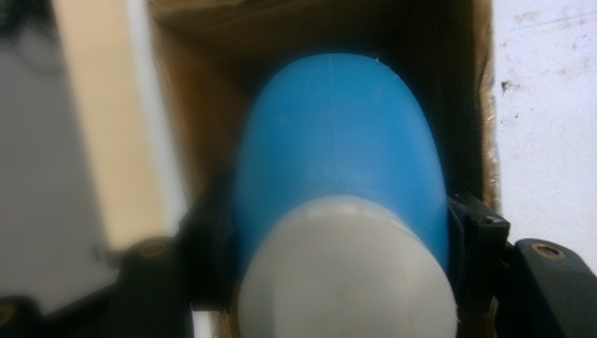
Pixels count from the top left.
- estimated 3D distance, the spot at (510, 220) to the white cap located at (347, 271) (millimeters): 249
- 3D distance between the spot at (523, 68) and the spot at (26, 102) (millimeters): 1307
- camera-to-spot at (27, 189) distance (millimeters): 1024
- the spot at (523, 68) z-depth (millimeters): 227
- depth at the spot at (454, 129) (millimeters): 83
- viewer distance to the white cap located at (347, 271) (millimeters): 54
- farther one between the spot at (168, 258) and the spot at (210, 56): spot at (210, 56)
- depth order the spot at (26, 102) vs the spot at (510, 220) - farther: spot at (26, 102)
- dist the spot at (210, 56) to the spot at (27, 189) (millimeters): 1265
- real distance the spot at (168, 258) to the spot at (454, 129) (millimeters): 79
